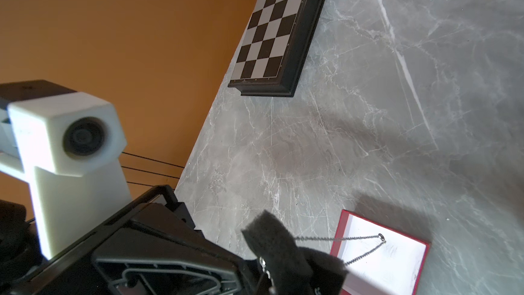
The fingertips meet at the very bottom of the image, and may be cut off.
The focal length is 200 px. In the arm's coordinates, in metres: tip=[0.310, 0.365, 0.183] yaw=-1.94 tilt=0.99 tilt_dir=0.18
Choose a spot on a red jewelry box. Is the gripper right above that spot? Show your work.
Red jewelry box: at (381, 283)
Where the gripper would land: (380, 262)
Offset right in the image ≈ -0.003 m
Offset up in the image ≈ -0.019 m
Image right, in the arm's axes = (cos(yaw), sin(yaw)) = (cos(-1.94), sin(-1.94)) = (-0.361, -0.933)
Image up, in the arm's axes = (-sin(yaw), cos(yaw)) = (0.933, -0.361)
Move = offset right × image right + offset up × image up = -0.003 × (-0.361, -0.933) + (-0.019) × (0.933, -0.361) = (-0.017, 0.010) m
Goal = tip + move = (0.310, 0.365) + (-0.017, 0.010) = (0.293, 0.375) m
Distance to move = √((-0.017)² + 0.010²) = 0.01972 m
Lined up (within 0.02 m)? 0.01972 < 0.02, so yes
